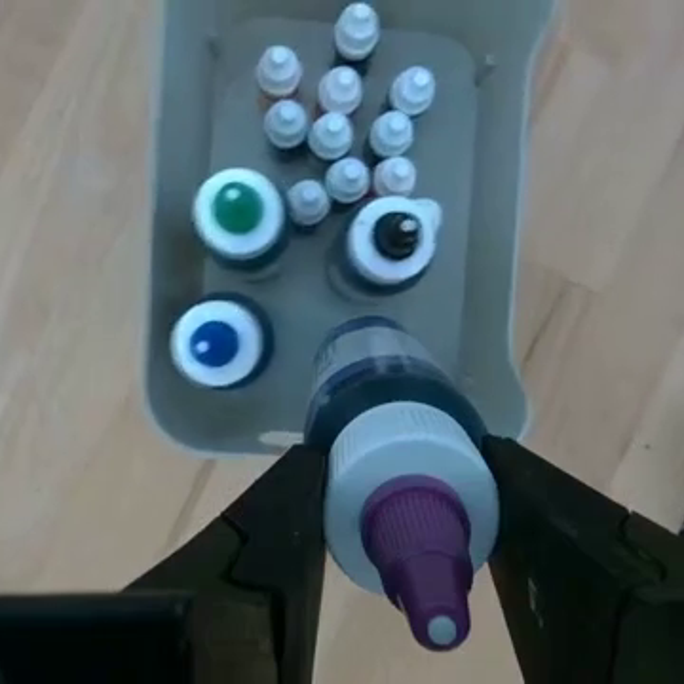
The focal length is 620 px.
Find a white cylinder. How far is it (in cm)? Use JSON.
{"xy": [413, 92], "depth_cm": 25.6}
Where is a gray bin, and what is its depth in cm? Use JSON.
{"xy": [472, 38], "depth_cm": 27.9}
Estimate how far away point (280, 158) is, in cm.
28.7
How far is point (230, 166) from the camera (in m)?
0.29
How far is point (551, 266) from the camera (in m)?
0.30
